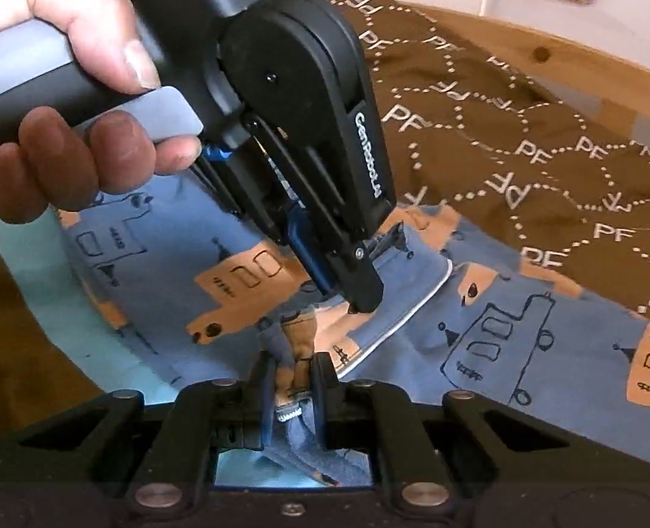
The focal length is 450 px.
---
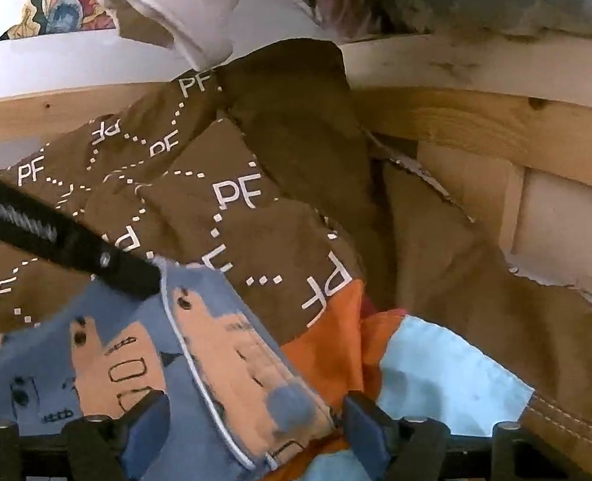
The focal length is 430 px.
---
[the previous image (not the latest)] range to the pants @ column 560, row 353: 19.7 cm
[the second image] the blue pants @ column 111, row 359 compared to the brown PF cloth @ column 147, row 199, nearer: the blue pants
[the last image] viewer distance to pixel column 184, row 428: 14.9 cm
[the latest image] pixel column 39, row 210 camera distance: 13.2 cm
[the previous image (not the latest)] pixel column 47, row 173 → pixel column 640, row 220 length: 40.6 cm
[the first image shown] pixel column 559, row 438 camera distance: 7.0 cm
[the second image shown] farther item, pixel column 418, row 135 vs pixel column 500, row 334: pixel column 418, row 135
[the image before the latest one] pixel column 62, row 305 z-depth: 19.3 cm
